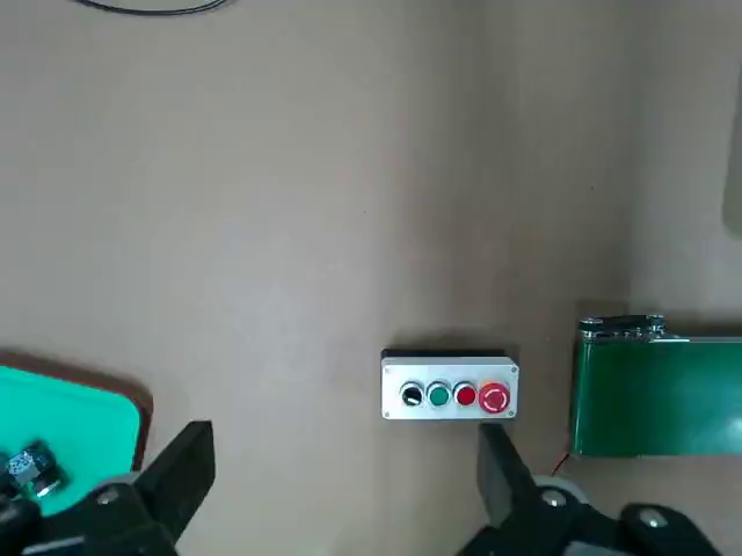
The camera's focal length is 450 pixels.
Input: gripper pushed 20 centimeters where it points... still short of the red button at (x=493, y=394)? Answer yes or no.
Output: Yes
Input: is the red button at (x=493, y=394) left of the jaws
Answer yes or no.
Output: No
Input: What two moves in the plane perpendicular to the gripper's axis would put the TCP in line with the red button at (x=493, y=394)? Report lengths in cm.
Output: Right: 14.8 centimeters, down: 13.2 centimeters
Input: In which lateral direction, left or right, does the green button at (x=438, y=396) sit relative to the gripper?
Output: Right
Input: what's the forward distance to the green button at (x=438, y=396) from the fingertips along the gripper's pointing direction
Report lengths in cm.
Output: Roughly 38.3 centimeters
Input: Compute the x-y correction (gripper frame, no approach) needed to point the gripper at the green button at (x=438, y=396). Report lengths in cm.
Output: Right: 8.2 centimeters, down: 13.6 centimeters
